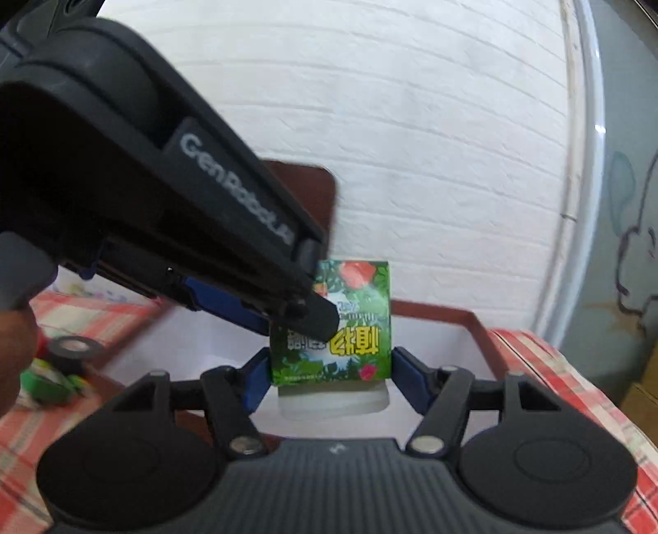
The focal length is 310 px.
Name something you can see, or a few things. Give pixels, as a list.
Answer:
- black tape roll [71, 349]

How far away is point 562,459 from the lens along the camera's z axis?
0.042 m

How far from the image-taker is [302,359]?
11.5 cm

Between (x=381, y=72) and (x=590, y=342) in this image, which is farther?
(x=590, y=342)

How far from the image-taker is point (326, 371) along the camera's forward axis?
0.380 ft

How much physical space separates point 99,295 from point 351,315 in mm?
513

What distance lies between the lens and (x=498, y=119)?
42.4cm

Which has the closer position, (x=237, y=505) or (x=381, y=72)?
(x=237, y=505)

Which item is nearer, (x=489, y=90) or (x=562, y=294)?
(x=489, y=90)

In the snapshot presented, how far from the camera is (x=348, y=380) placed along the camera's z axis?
117 mm

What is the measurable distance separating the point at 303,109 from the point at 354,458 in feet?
1.479

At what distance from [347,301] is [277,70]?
419 mm

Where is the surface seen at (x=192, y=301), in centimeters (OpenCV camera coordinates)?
(-5.7, 0.7, 11.2)

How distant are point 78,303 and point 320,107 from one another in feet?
1.624

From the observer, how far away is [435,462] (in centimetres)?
5.0

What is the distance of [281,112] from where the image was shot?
15.44 inches

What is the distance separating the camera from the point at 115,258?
0.087m

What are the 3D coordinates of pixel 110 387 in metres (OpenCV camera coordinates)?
(-0.145, 0.067, 0.149)
